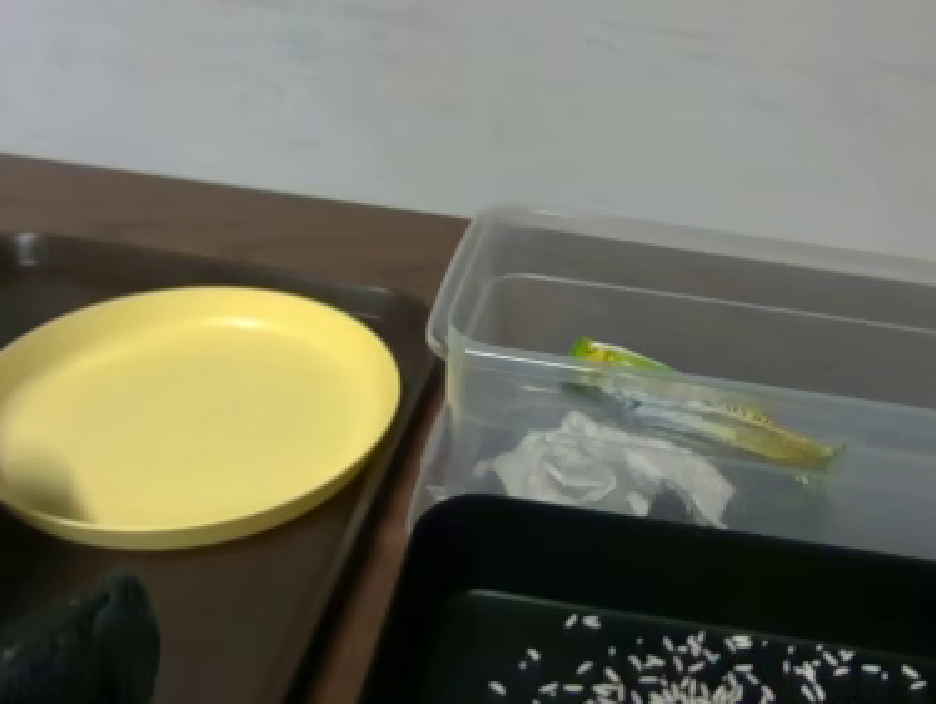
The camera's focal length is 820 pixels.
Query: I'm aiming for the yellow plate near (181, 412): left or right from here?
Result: left
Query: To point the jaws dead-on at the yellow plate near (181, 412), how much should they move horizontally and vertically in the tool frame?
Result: left by 168 mm, then down by 115 mm
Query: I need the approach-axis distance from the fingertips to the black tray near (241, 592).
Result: 161 mm
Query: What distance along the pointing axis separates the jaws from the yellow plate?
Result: 257 mm
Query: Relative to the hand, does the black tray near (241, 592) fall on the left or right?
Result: left
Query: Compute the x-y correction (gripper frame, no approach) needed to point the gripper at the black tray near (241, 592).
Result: left by 110 mm, then down by 136 mm
